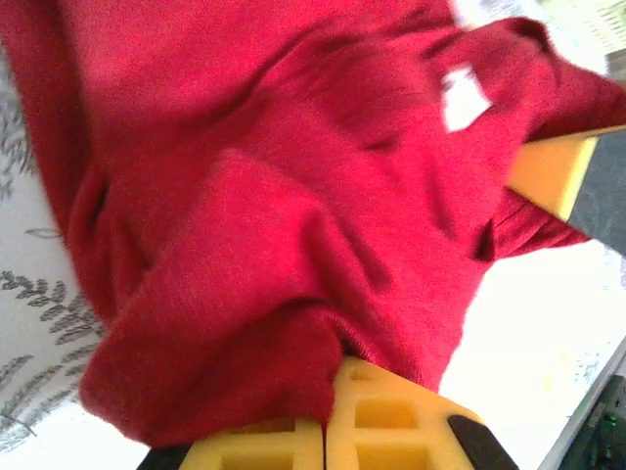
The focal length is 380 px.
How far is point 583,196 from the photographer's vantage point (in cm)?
15.4

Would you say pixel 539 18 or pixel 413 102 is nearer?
pixel 413 102

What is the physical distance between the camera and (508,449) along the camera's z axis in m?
0.271

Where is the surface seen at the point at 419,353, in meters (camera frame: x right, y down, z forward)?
(0.024, 0.027, 0.088)

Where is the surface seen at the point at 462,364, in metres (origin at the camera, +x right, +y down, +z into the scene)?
(0.092, 0.081, 0.239)

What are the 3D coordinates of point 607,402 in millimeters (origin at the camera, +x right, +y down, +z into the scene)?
(321, 184, 415)

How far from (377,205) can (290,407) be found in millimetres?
55

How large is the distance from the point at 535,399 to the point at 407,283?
290 mm

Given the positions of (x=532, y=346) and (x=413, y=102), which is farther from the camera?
(x=532, y=346)

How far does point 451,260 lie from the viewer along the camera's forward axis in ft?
0.358

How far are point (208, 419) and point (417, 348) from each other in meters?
0.049

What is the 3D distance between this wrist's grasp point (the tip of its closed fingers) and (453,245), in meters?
0.053

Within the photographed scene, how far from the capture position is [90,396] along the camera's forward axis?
6.5cm

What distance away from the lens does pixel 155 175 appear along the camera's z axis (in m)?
0.098

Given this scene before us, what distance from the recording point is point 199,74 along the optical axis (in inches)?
4.41

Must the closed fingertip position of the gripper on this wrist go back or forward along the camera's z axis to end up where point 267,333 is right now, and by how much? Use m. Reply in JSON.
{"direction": "back", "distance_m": 0.021}

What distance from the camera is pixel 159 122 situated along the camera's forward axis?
0.106 m

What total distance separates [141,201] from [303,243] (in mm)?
44

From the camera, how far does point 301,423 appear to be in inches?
2.45

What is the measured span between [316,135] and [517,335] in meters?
0.267

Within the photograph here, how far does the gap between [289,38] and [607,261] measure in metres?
0.513

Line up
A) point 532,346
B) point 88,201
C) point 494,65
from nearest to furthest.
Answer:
point 88,201 → point 494,65 → point 532,346

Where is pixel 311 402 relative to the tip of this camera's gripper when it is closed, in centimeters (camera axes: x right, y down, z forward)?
(-0.3, -0.6, -3.0)

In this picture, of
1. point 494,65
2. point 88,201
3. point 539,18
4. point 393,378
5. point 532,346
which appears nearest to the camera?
point 393,378

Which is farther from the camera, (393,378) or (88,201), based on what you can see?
(88,201)

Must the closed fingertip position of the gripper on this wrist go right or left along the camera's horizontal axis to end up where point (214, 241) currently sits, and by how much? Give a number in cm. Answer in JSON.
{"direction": "left", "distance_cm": 2.1}

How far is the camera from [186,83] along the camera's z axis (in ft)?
0.361
